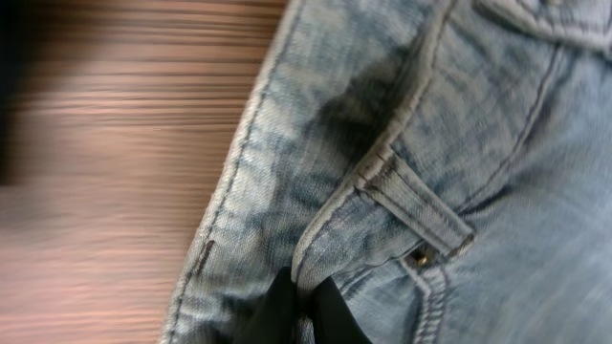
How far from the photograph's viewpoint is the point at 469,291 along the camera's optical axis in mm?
136

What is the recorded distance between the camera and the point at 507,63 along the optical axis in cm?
10.8

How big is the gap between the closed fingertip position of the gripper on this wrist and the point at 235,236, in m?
0.03

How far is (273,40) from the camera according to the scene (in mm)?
87

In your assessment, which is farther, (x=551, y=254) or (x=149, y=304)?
(x=551, y=254)

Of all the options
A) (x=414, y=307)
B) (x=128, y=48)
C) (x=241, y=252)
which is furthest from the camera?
(x=414, y=307)

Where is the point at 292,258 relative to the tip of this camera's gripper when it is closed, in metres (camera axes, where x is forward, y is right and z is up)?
(0.015, -0.004, 0.003)

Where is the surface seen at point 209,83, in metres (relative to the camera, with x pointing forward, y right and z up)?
(0.087, -0.027, 0.025)

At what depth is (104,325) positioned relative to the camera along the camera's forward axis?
0.346ft

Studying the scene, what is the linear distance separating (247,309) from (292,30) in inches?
3.75

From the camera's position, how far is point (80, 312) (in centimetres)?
10.2

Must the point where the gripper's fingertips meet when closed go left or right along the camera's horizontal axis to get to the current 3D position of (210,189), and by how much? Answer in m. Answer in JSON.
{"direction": "left", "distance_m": 0.029}

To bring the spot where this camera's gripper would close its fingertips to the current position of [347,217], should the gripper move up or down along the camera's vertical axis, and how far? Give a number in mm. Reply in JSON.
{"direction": "up", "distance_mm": 18}

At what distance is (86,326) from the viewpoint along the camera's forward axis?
104 mm

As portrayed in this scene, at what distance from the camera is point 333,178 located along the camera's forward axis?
106 millimetres

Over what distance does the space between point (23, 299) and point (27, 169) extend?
4.4 centimetres

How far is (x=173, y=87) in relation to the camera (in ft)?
0.28

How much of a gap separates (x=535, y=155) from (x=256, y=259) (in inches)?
4.52

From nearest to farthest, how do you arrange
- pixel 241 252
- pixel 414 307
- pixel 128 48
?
1. pixel 128 48
2. pixel 241 252
3. pixel 414 307

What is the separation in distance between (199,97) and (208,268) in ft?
0.18

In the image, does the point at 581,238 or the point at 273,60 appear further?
the point at 581,238

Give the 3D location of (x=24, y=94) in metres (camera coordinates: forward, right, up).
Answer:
(0.079, -0.072, 0.020)

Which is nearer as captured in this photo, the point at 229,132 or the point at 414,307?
the point at 229,132

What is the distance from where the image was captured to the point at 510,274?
0.456 feet

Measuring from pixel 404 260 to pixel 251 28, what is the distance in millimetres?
99

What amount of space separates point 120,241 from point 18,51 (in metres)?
0.06

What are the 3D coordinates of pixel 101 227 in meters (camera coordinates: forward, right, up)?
(0.094, -0.063, -0.017)
